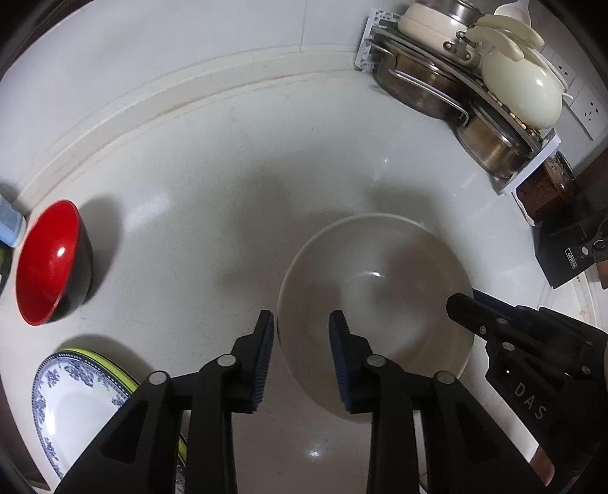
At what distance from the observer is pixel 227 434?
0.047 meters

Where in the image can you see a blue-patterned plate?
(72, 399)

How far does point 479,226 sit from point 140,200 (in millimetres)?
422

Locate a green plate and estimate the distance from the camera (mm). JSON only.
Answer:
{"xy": [114, 369], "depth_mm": 125}

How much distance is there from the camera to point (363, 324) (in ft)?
0.566

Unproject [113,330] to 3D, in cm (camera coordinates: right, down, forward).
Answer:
(-17.3, 6.6, 15.5)

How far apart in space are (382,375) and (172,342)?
0.167 meters

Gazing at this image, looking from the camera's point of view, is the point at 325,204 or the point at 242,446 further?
the point at 325,204

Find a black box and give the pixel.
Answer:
(562, 251)

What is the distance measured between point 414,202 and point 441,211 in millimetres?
41

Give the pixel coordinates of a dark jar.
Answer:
(551, 186)

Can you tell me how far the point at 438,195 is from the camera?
254mm

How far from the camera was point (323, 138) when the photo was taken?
10.40 inches

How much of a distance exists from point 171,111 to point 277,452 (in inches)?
17.33

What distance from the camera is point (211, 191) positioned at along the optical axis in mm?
218

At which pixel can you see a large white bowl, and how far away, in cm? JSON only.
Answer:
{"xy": [380, 304], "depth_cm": 17.3}

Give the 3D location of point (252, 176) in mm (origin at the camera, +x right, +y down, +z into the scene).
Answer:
(-51, -86, 230)

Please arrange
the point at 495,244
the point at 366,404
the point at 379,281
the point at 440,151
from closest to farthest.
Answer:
the point at 366,404 → the point at 379,281 → the point at 495,244 → the point at 440,151

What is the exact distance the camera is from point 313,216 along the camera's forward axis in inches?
8.62

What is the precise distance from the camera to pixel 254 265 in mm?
195

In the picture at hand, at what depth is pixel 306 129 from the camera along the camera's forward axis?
0.268 metres

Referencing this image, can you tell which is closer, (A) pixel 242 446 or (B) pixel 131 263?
(A) pixel 242 446

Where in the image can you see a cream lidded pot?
(521, 91)
